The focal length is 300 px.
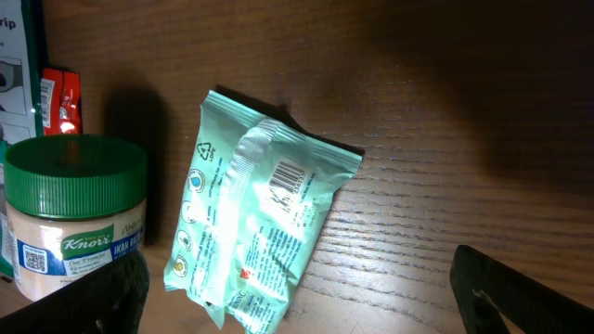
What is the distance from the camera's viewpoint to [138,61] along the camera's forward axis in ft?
0.587

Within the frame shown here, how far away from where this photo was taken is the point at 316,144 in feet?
0.480

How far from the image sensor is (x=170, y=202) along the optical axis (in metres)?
0.198

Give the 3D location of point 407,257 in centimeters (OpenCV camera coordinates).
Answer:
(5.5, 4.5, 14.6)

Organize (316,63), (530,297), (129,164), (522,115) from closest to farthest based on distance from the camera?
(530,297), (522,115), (316,63), (129,164)

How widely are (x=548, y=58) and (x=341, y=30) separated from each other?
0.078 m

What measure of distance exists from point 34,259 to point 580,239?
24.9cm

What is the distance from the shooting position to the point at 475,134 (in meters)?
0.122

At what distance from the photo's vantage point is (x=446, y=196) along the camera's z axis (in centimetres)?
13.2

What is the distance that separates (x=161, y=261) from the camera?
21.6 cm

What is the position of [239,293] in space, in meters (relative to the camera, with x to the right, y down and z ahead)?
(-0.030, 0.070, 0.165)

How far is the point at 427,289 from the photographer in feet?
0.478

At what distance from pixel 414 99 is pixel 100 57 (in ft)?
0.621

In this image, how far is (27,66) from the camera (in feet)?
0.659

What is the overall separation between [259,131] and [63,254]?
120 mm

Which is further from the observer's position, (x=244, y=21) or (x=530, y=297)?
(x=244, y=21)

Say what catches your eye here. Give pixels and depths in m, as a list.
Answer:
- mint packet [260,242]: 0.151 m

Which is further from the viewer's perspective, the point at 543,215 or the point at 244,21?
the point at 244,21
